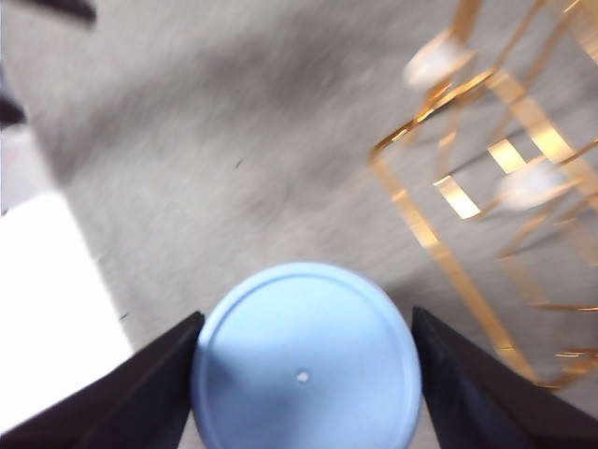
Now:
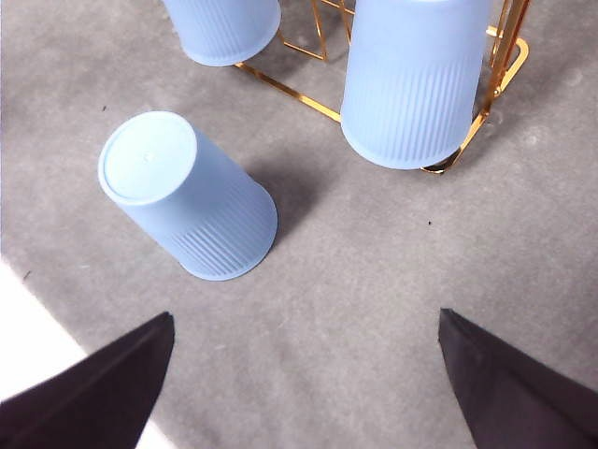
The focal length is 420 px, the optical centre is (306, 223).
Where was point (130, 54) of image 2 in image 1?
[277, 112]
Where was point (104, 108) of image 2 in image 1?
[236, 164]
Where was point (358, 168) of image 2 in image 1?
hidden
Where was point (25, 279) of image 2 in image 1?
[123, 317]
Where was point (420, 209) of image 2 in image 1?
hidden
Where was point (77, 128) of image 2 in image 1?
[205, 175]
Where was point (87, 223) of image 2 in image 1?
[193, 285]
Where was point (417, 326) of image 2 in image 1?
out of view
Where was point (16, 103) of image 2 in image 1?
[149, 115]
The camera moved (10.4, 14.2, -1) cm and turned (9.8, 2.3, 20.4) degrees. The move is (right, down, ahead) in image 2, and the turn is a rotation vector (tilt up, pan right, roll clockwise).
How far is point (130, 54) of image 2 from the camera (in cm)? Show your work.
Match in image 1: (277, 112)
Lens distortion: small
Without the rotation = (277, 112) rotated by (-9.8, -2.3, -20.4) degrees = (238, 204)
Shift in y = 204 − 54 = 150 px
Pixels from centre = 204 − 223 = -19 px
Depth = (focal length × move down − pixels from centre × move ahead) / shift = (420 × 14.2 − (-19) × (-1)) / 150 = (5964 − 19) / 150 = 5945 / 150 = 39.6 cm
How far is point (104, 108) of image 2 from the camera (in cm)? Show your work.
Match in image 1: (236, 164)
Lens distortion: small
Without the rotation = (236, 164) rotated by (-9.8, -2.3, -20.4) degrees = (216, 266)
Shift in y = 266 − 108 = 158 px
Pixels from centre = 266 − 223 = 43 px
Depth = (focal length × move down − pixels from centre × move ahead) / shift = (420 × 14.2 − 43 × (-1)) / 158 = (5964 − (-43)) / 158 = 6007 / 158 = 38.0 cm
